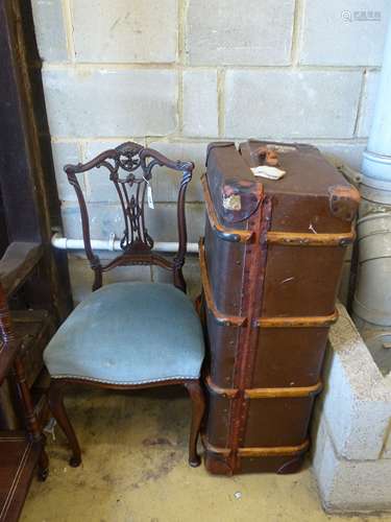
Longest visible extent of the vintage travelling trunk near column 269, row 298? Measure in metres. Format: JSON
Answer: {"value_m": 0.94}
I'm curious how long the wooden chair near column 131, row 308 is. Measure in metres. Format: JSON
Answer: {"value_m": 1.03}
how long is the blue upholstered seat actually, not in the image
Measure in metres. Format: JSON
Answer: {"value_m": 0.49}
